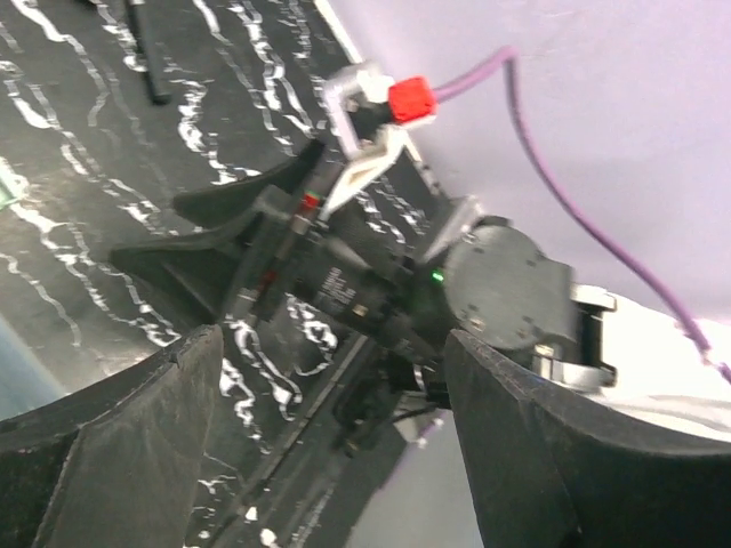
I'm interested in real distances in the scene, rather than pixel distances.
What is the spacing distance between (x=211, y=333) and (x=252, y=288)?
11.0 cm

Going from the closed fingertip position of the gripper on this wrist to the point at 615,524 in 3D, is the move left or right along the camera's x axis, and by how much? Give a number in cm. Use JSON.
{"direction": "right", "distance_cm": 4.1}

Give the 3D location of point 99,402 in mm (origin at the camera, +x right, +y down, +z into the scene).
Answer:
(-47, 23, 84)

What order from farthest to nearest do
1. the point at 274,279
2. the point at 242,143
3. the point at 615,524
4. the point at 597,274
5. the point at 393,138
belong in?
the point at 597,274 > the point at 242,143 > the point at 274,279 > the point at 393,138 > the point at 615,524

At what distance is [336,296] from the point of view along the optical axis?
0.279m

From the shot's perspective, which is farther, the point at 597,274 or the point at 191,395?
the point at 597,274

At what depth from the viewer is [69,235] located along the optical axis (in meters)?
0.360

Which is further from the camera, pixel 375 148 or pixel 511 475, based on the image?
pixel 375 148

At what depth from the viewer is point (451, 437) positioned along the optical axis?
640 mm

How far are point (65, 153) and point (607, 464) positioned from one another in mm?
416

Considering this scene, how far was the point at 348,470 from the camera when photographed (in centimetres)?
52.0

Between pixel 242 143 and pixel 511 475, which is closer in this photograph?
pixel 511 475

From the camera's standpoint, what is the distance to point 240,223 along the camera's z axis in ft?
0.769

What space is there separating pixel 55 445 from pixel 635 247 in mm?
715

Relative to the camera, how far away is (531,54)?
55.5 centimetres

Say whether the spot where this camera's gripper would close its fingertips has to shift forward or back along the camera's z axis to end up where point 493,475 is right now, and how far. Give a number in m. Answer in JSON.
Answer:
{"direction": "back", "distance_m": 0.044}

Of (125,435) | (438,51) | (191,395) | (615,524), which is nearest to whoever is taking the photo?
(615,524)

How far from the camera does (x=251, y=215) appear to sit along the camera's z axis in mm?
229

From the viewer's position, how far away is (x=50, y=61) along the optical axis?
0.365 m

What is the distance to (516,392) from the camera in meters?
0.095

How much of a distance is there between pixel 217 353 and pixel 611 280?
0.687m

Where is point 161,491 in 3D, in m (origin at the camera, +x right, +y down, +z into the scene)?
(-0.042, 0.045, 0.099)

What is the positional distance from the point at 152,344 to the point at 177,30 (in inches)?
11.24

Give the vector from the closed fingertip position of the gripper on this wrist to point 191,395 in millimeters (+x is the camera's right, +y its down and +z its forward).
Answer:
(-32, 11, -30)

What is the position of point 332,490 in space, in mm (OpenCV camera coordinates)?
(-34, 222, 502)

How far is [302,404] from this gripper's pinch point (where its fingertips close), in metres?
0.363

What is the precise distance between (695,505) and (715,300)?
0.731 metres
